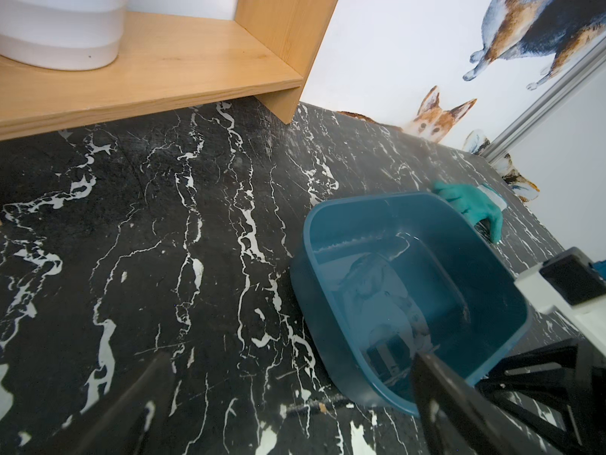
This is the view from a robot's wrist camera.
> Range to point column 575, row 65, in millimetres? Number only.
602
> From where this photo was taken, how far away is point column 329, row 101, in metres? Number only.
0.529
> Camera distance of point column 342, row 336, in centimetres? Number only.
17.6
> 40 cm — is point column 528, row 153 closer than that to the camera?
No.
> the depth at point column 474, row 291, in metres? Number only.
0.327
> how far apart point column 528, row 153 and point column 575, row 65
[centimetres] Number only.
19.4
